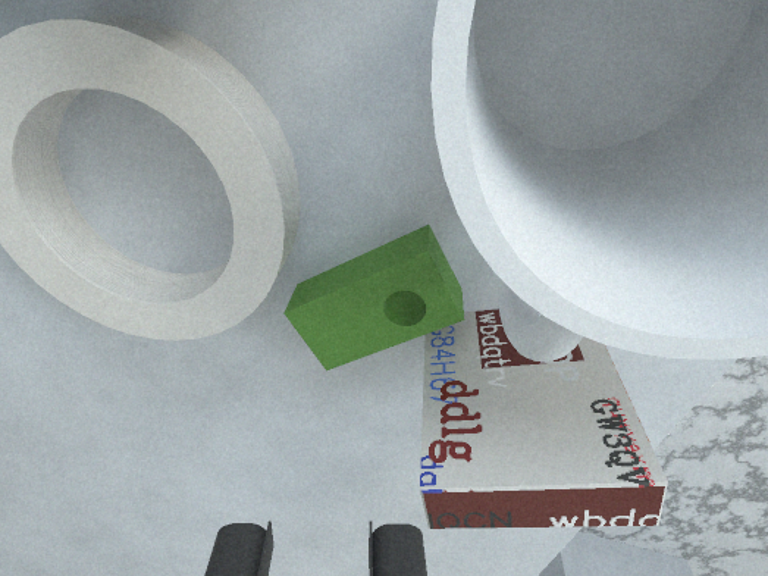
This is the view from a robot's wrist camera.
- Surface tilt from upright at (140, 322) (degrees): 90
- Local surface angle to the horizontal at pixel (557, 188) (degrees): 85
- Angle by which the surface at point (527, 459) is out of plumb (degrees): 0
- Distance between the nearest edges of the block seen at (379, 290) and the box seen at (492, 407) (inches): 0.2
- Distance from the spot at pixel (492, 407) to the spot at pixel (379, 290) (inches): 2.2
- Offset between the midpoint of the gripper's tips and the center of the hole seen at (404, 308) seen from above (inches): 1.0
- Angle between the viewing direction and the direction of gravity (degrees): 31
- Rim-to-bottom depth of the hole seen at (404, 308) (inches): 0.3
